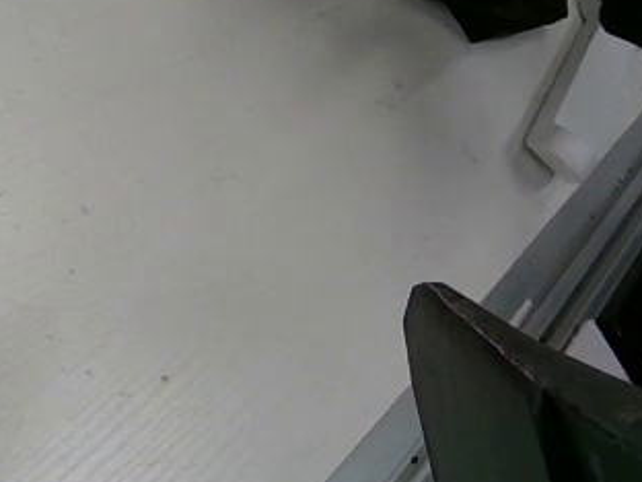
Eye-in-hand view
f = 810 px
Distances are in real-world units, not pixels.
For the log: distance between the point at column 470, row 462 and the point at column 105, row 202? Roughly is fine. They're about 0.20 m apart.
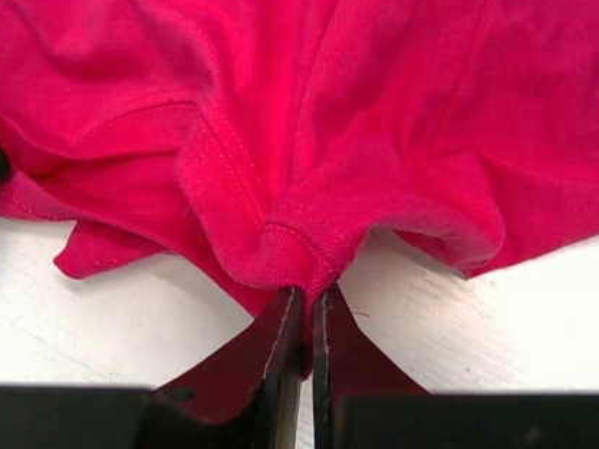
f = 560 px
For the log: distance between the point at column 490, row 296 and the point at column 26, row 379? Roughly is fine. They're about 0.20 m apart.
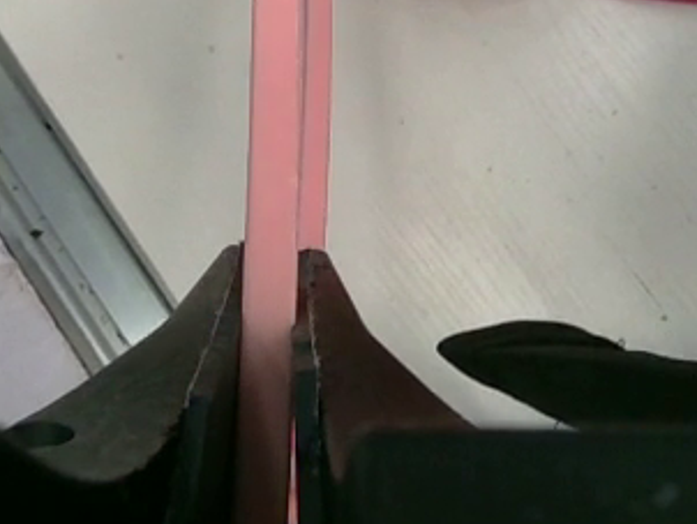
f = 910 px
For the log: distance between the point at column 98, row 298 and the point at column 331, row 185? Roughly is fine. They're about 0.10 m apart.
